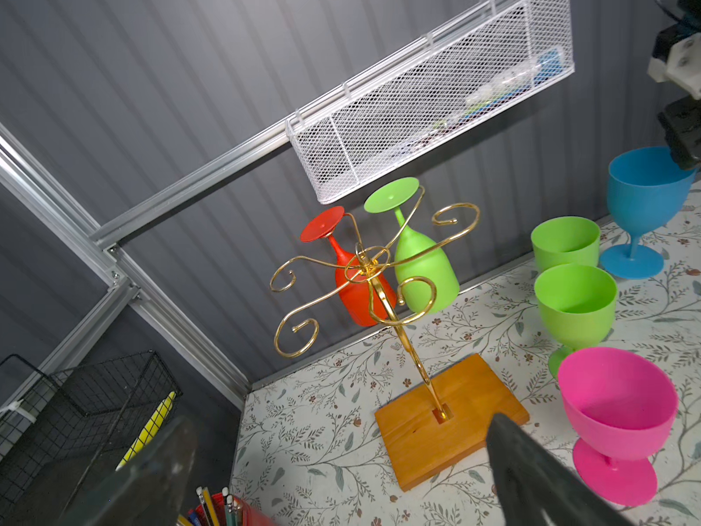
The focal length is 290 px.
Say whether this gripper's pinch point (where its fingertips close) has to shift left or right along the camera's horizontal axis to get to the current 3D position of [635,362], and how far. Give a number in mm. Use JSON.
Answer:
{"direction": "right", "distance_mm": 286}

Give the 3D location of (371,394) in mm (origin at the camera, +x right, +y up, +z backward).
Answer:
(40, -245, -590)

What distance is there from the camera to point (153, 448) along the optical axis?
0.075 metres

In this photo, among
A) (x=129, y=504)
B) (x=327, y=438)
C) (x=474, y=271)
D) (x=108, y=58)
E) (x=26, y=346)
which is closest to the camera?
(x=129, y=504)

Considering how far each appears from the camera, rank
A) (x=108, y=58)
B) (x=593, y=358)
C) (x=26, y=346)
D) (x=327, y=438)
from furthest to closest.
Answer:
(x=327, y=438)
(x=108, y=58)
(x=26, y=346)
(x=593, y=358)

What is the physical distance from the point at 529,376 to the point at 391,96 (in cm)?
47.4

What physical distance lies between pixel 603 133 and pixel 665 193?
28.8 cm

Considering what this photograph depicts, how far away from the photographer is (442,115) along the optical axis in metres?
0.473

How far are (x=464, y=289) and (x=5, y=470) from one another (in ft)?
2.545

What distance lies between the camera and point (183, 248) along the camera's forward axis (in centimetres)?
58.7

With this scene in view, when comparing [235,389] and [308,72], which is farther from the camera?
[235,389]

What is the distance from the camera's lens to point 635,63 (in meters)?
0.542

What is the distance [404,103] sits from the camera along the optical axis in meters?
0.464

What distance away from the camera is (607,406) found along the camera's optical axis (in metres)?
0.347

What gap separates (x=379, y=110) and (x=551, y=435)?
0.506 metres

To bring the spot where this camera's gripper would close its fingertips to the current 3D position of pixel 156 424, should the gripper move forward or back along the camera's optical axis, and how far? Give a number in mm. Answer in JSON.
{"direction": "forward", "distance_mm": 262}

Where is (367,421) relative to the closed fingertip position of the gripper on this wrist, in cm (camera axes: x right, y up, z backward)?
(3.5, -22.6, -45.9)

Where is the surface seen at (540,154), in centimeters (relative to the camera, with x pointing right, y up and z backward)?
(37.6, 20.1, -60.0)

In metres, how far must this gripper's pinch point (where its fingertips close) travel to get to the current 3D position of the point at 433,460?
0.432

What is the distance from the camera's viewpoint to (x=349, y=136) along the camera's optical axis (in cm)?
41.1

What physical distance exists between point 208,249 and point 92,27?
0.353 m

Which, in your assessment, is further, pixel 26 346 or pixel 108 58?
pixel 108 58

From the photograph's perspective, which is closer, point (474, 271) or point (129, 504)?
point (129, 504)

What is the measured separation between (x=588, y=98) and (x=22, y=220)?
0.994 meters

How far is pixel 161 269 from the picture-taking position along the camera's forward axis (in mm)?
602

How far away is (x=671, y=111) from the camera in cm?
33.1

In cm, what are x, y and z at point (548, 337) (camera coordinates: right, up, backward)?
(34.2, -12.1, -52.4)
